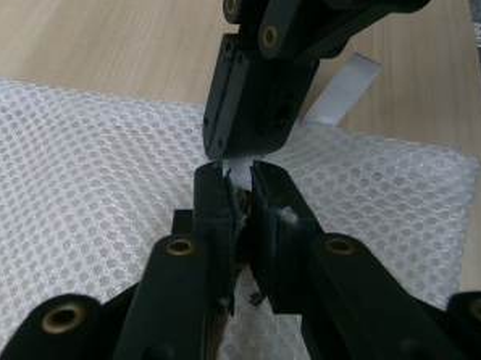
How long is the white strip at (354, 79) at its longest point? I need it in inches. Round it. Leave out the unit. 1
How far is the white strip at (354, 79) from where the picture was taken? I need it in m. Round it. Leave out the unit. 0.12
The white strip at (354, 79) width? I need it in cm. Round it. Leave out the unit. 1
